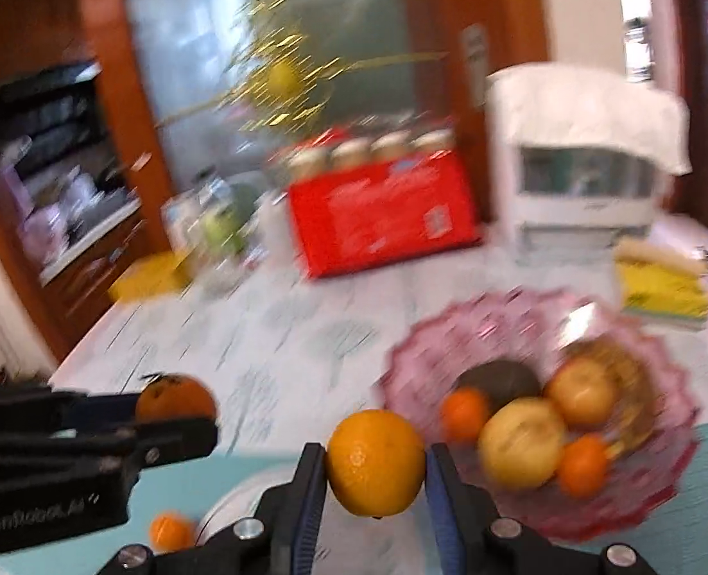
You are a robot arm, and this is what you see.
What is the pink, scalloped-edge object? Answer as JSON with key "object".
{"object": "fruit bowl"}

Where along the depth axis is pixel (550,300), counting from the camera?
38 centimeters

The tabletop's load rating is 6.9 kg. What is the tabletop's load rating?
The tabletop's load rating is 6.9 kg.

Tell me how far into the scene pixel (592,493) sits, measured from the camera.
21 centimeters

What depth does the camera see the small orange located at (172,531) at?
26 centimeters

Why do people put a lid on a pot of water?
To make it boil faster

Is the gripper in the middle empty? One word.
No

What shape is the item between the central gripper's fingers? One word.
Round

